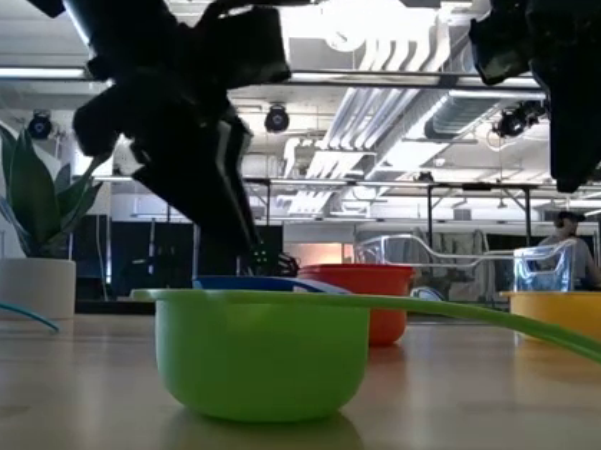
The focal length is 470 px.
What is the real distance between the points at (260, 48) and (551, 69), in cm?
19.5
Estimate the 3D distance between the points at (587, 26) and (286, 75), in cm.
17.8
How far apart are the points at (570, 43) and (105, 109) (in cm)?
28.4
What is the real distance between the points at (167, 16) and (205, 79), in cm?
4.1
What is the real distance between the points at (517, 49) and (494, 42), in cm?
1.8
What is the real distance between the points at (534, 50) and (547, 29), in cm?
2.9
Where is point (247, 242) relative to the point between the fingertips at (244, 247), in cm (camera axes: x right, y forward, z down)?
0.2, 1.2, -0.3
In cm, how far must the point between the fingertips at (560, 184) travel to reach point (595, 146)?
4.1
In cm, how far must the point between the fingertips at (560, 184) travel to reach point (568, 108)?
5.3
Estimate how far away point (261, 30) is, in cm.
25.7
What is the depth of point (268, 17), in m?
0.258
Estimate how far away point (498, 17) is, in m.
0.331
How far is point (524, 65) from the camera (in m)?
0.369
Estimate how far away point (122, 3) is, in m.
0.271
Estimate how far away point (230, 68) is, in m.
0.264
